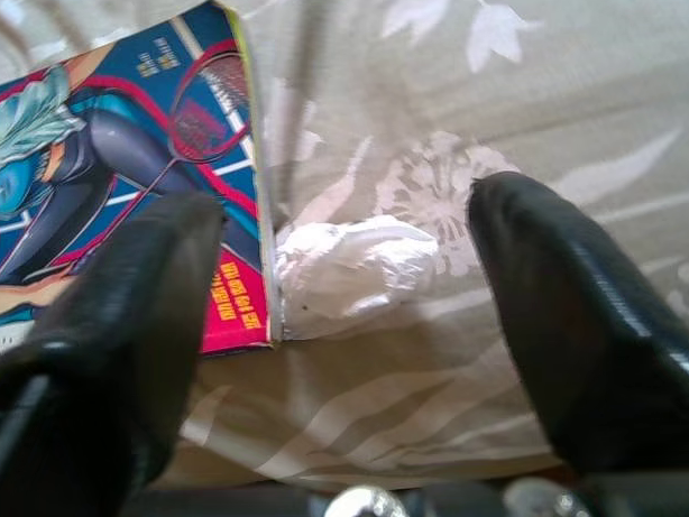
nearer of the small crumpled white wad near (350, 270) and the point at (3, 80): The small crumpled white wad near (350, 270).
point-to-point distance the small crumpled white wad near (350, 270)–the point at (418, 417): 6.4 cm.
the point at (398, 380) z-depth: 17.2 cm.
viewer distance to the point at (343, 228): 16.2 cm.
depth to the point at (418, 417): 17.5 cm.
measured depth of the point at (204, 157): 18.1 cm.
the point at (237, 193) range from camera: 17.4 cm.
